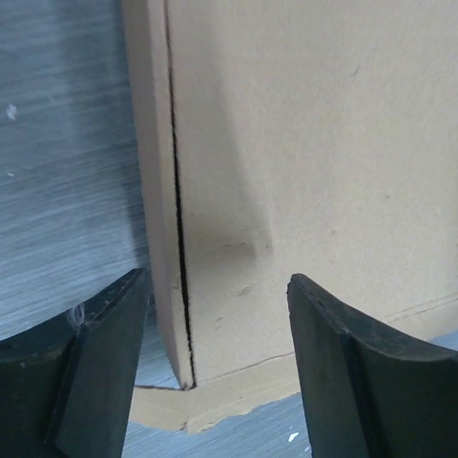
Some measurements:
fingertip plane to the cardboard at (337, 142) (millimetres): 46
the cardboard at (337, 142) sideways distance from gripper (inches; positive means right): 2.0
